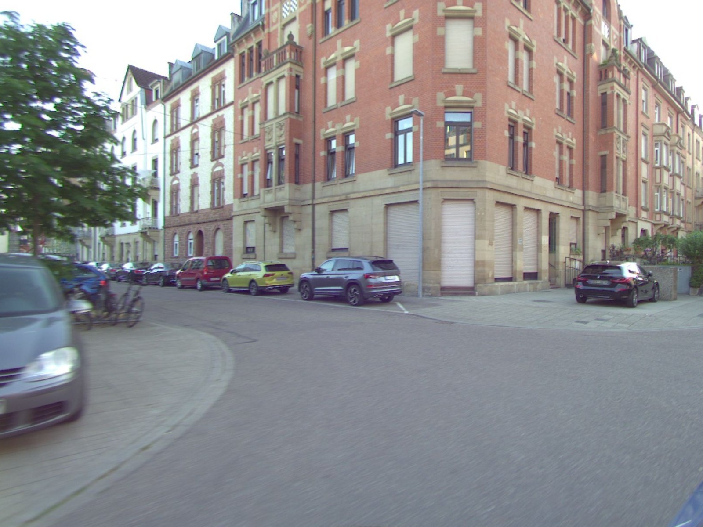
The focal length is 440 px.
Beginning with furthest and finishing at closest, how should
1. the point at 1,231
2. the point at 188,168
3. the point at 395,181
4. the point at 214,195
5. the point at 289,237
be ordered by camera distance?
the point at 188,168, the point at 214,195, the point at 289,237, the point at 395,181, the point at 1,231

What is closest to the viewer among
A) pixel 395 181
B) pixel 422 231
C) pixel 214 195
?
pixel 422 231

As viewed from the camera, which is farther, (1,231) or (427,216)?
(427,216)

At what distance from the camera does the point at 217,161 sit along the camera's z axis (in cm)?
3066

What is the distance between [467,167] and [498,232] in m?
3.06

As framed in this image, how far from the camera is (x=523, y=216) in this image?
19166 mm

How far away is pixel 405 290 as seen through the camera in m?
18.3

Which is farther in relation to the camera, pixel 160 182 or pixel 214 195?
pixel 160 182

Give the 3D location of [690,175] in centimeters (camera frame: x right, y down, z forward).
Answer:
(3342, -838, 4140)

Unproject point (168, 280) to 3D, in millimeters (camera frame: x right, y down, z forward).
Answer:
(-11060, 1018, 27018)

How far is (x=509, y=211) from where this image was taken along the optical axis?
1886cm

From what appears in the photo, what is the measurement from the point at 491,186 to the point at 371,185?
5.39 metres

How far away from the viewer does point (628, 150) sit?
25512 millimetres

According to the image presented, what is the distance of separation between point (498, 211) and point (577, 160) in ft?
28.2

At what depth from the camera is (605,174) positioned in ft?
87.4

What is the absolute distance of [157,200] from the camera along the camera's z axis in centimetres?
3889

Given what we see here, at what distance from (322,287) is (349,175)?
22.5 ft

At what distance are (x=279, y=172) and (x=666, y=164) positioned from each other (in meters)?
30.6

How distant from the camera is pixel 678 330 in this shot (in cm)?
943

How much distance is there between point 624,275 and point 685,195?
3636 centimetres

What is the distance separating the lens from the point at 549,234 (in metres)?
21.0

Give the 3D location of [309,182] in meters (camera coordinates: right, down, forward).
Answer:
(-2.15, -4.05, 22.92)
